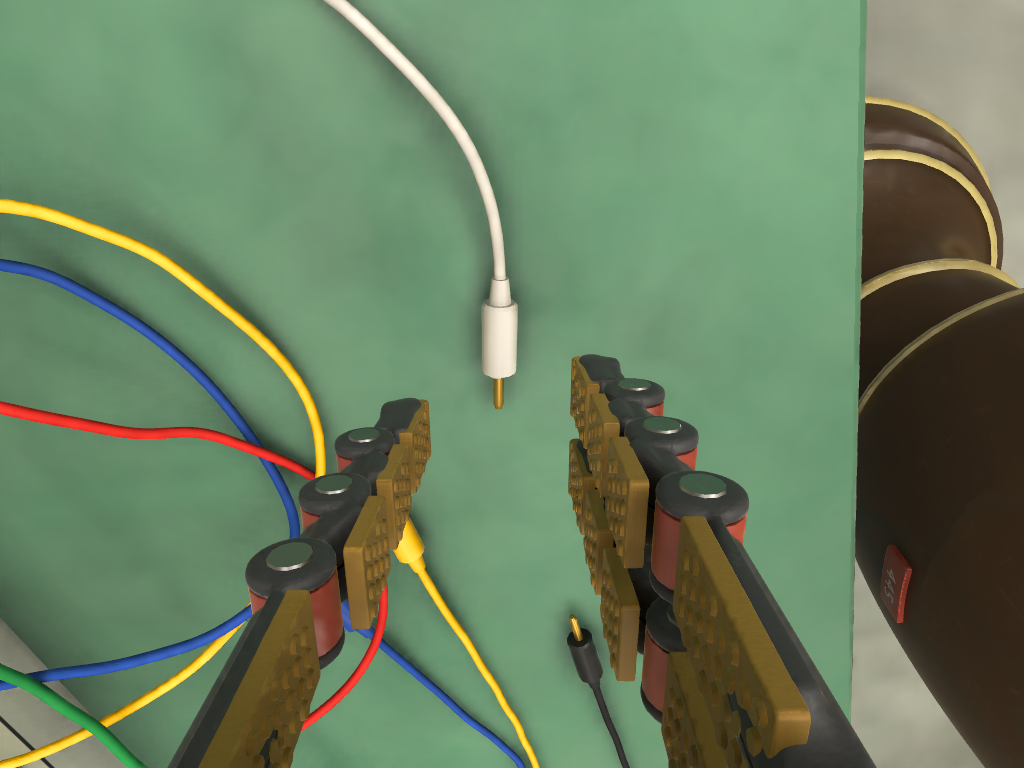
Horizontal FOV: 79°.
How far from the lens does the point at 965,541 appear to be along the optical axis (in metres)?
0.412

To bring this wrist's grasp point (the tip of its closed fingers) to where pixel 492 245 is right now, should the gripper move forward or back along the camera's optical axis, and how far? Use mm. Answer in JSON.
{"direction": "forward", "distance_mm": 41}

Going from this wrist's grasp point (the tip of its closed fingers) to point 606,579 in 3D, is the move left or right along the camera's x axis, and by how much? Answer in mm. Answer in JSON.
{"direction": "right", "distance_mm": 23}

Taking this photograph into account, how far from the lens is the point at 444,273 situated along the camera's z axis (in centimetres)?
22.2

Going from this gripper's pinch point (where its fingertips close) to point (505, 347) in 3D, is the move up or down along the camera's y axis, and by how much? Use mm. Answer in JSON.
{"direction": "up", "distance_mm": 33}

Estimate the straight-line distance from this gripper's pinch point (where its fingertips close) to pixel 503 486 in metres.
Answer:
0.103

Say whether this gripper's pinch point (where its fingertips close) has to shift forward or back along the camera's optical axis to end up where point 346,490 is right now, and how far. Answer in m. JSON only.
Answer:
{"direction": "back", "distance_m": 0.039}

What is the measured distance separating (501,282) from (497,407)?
0.168 ft

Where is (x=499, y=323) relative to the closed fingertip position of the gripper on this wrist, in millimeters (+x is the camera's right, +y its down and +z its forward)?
(-1, -41, 50)

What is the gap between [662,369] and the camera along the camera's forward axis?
241mm

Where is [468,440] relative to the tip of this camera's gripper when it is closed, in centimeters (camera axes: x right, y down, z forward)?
(-1.4, 0.4, 8.9)

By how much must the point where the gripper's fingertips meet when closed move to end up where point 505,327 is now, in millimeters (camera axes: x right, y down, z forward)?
(1, -39, 51)

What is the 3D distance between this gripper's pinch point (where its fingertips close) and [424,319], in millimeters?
82

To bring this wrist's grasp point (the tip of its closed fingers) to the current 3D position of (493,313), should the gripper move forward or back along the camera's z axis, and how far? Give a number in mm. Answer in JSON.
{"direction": "forward", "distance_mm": 48}

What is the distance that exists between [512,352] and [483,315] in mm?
17

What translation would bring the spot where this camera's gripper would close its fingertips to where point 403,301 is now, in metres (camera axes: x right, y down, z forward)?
(-0.036, -0.050, 0.059)

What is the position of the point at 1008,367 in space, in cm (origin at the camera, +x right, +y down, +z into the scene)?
(35.5, -1.2, 44.4)

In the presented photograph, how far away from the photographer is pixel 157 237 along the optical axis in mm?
215

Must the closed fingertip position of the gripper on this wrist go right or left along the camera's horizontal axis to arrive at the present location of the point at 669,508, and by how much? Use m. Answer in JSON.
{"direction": "right", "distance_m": 0.029}

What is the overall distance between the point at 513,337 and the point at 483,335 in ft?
0.036
